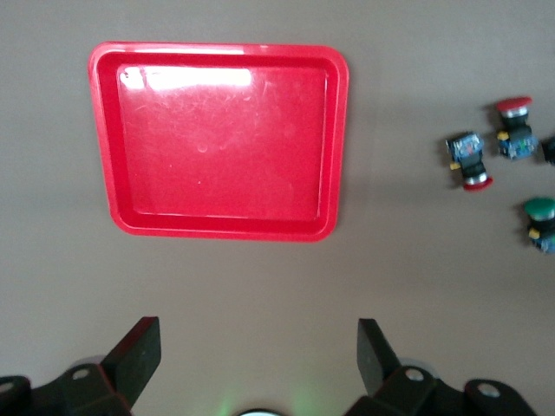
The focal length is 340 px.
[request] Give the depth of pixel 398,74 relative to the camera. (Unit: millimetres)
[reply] That's 443 mm.
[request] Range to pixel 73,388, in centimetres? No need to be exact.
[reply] 10 cm.
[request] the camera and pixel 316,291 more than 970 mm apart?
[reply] no
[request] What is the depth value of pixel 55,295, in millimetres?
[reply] Roughly 582 mm from the viewpoint.
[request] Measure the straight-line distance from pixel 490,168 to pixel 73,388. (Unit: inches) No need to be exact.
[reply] Straight line: 21 in.
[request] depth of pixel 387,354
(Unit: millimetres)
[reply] Its depth is about 118 mm.
